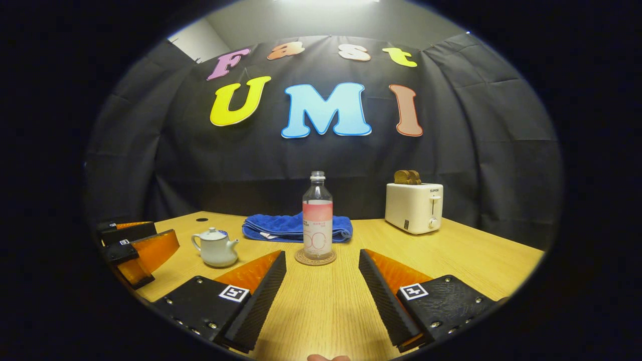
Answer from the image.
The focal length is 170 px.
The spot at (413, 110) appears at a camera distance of five hundred fifty-seven millimetres.
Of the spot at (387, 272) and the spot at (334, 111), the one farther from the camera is the spot at (334, 111).
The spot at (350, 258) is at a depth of two hundred ninety-three millimetres.
